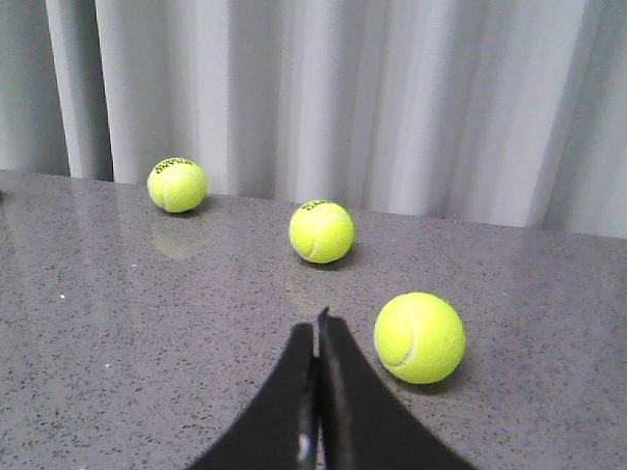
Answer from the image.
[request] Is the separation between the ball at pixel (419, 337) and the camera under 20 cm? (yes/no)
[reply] no
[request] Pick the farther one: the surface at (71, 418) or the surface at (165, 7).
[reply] the surface at (165, 7)
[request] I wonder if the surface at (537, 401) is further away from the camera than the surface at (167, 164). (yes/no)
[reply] no
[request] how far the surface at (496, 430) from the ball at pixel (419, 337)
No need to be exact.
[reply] around 8 cm
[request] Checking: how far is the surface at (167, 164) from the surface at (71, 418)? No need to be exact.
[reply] around 33 cm
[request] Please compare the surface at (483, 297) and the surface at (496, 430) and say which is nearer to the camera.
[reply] the surface at (496, 430)
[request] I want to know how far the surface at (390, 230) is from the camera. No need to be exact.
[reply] around 62 cm
